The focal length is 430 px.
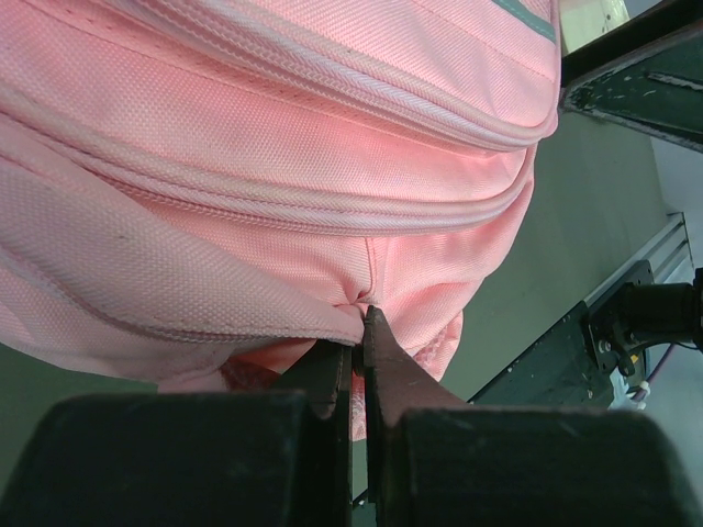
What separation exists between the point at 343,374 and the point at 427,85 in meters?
0.089

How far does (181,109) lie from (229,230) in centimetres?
2.9

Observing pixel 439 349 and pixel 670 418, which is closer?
pixel 439 349

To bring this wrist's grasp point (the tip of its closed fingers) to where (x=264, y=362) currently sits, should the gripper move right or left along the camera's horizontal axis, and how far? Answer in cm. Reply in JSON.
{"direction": "left", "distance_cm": 2.3}

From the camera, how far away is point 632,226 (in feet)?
1.764

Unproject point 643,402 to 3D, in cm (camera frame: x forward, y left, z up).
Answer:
(49.7, -33.5, -16.2)

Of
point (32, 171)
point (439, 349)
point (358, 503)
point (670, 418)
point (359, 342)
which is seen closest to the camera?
point (32, 171)

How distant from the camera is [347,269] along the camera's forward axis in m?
0.124

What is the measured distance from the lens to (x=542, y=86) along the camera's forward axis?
176 millimetres

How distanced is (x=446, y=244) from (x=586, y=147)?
39.3 centimetres

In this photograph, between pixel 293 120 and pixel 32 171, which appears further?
pixel 293 120

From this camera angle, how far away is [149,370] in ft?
0.321

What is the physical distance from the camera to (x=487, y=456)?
0.031 m

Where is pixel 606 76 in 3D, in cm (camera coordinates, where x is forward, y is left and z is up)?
(19.5, -11.5, 8.6)

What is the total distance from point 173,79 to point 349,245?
61 millimetres

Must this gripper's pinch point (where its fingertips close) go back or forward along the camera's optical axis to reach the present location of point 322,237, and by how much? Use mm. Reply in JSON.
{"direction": "back", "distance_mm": 30}

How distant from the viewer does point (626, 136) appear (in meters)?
0.550

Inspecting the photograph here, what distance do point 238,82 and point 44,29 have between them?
0.124 feet

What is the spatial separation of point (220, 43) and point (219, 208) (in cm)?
3.5

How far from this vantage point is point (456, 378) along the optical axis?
0.981 feet

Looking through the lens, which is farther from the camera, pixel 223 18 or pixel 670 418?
pixel 670 418

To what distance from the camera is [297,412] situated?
0.035 meters

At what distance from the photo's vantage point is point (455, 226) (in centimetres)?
15.7

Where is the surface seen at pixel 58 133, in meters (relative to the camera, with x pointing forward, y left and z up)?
(0.083, 0.059, 0.026)

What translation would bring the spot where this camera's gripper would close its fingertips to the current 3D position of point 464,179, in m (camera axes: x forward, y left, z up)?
(0.007, -0.038, 0.050)

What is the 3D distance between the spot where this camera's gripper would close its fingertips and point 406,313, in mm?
17

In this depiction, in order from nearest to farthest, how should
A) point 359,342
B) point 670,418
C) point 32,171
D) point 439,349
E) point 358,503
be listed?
point 32,171, point 359,342, point 439,349, point 358,503, point 670,418
